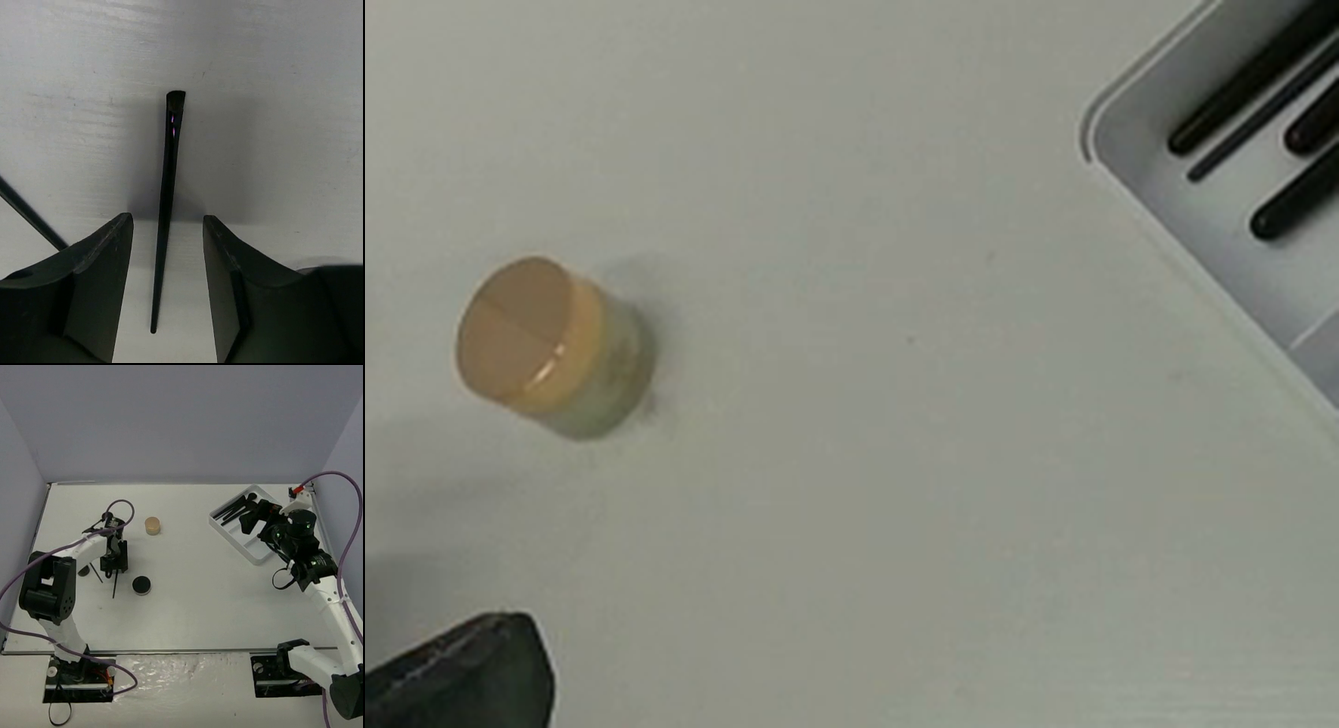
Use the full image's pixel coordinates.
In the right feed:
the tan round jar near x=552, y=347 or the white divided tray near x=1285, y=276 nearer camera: white divided tray
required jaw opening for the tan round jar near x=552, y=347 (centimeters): 7
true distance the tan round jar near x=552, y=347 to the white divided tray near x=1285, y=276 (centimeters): 25
